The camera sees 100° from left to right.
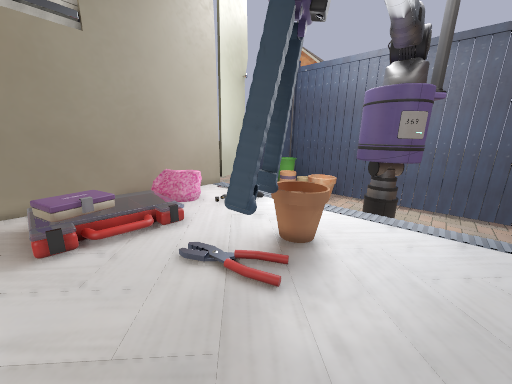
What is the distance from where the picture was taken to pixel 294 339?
0.270 meters

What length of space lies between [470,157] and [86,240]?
285.8 centimetres

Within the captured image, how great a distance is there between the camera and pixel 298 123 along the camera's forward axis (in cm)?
307.9

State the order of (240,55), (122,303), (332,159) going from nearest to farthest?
1. (122,303)
2. (240,55)
3. (332,159)

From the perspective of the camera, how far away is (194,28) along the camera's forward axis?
3.109 feet

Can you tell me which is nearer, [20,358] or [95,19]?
[20,358]

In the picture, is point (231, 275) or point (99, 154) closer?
point (231, 275)

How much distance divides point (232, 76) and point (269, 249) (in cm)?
104.8

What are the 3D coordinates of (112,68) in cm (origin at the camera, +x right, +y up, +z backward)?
(-49.7, 42.7, -75.0)

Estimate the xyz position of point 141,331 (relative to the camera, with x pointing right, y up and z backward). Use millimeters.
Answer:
(-146, -178, -276)

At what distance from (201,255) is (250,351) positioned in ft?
0.699

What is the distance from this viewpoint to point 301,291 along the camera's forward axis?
1.167ft

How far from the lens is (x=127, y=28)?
76.3 centimetres

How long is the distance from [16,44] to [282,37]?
2.534ft

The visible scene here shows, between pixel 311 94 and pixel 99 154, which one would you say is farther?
pixel 311 94

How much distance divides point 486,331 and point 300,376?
26.6cm

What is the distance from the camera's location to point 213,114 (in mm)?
1099

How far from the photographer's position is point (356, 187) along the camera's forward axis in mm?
2717

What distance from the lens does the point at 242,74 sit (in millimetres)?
1279

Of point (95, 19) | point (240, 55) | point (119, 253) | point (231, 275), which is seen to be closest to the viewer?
point (231, 275)

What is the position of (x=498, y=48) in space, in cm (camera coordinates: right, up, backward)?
(201.3, 119.1, -180.0)

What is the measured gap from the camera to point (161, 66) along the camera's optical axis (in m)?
0.871

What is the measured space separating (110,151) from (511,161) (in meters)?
2.921
